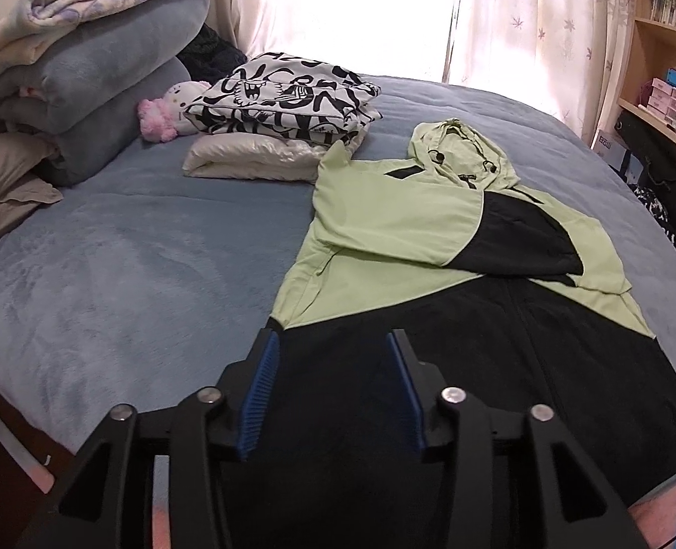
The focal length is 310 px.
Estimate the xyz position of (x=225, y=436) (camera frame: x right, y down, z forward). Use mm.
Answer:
(-28, 41, 67)

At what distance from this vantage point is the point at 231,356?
0.288m

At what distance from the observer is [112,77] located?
49.5 centimetres

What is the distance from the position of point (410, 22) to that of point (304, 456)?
5.860ft

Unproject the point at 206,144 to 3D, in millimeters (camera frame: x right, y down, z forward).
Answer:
(-246, -241, 504)

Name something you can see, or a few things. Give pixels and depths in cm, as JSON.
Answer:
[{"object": "folded printed clothes", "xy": [286, 101], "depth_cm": 49.2}, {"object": "blue bed", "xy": [130, 277], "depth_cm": 34.6}]

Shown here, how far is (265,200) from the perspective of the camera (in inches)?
19.14

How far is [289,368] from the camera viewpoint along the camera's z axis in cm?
28.0

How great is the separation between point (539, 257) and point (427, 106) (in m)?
0.741

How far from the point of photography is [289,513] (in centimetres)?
18.2

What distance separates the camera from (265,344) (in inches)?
4.20

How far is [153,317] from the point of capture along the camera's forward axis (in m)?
0.308

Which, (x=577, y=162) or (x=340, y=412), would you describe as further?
(x=577, y=162)

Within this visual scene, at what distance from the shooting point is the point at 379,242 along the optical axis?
1.323 ft

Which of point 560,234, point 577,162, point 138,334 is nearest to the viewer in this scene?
point 138,334

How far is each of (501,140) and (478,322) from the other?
693 millimetres

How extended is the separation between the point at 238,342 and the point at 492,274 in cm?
33.1

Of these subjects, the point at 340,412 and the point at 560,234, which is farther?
the point at 560,234
